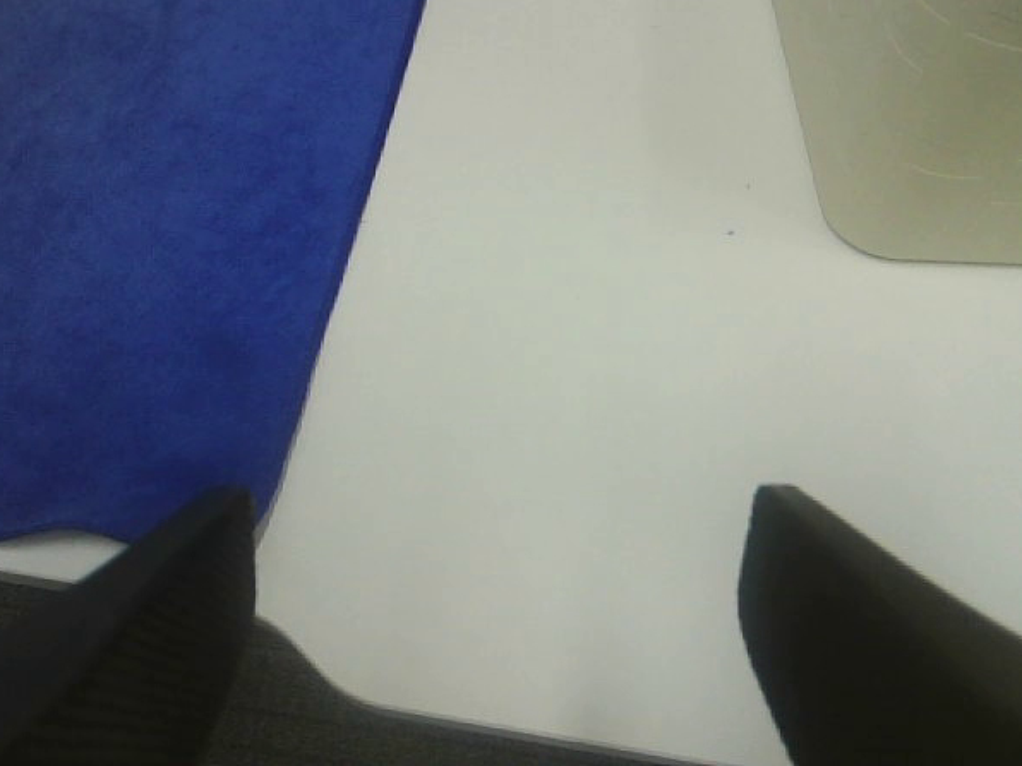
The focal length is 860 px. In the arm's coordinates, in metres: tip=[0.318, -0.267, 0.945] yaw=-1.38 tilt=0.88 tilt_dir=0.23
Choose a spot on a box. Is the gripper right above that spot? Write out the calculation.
Box: at (909, 98)
Going straight down, the gripper lands at: (512, 710)
Error right in the image ≈ 0.160 m
Error up in the image ≈ 0.211 m
Image right, in the arm's axes = (cos(yaw), sin(yaw)) = (cos(-1.38), sin(-1.38)) = (0.190, -0.982)
Image up, in the arm's axes = (-sin(yaw), cos(yaw)) = (0.982, 0.190)
Move = error right × image right + error up × image up = 0.160 × (0.190, -0.982) + 0.211 × (0.982, 0.190) = (0.238, -0.117) m
Goal = tip + move = (0.318, -0.267) + (0.238, -0.117) = (0.556, -0.384) m
Distance to move = √(0.238² + (-0.117)²) = 0.265 m
Lined up (within 0.02 m)? 0.265 ≥ 0.02, so no
